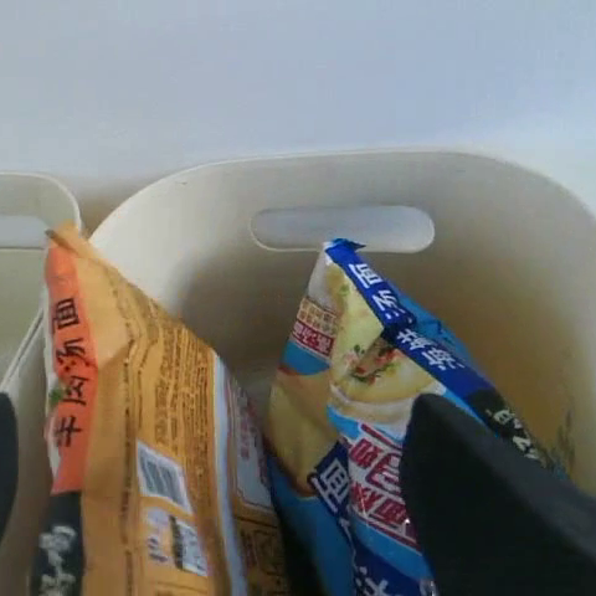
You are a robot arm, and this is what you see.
Would you say the circle bin near (513, 272) is less than 9 cm from the gripper's fingertips? Answer yes or no. no
